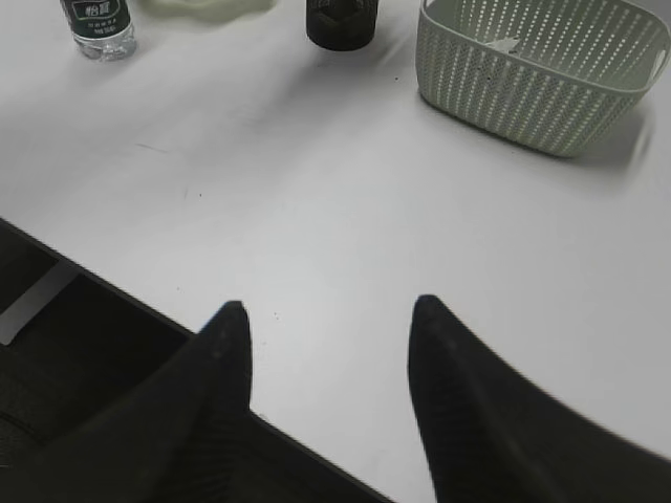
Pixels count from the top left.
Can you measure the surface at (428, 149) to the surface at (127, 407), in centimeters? Just about 42.3 cm.
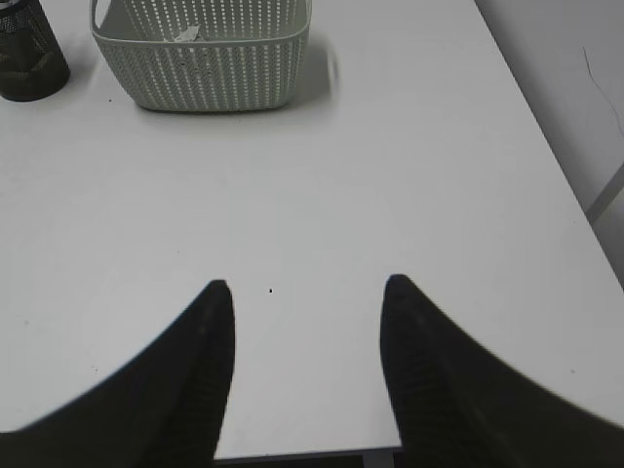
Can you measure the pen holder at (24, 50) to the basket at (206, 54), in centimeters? Just about 19.7 cm.
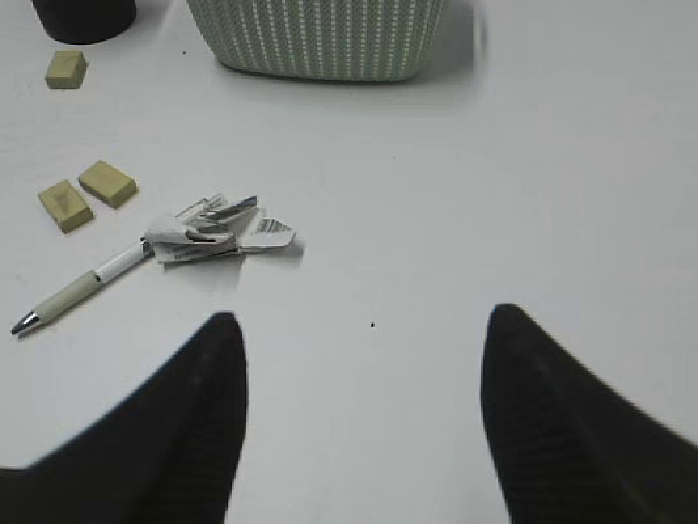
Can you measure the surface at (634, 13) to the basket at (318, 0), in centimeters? Just about 30.2 cm.
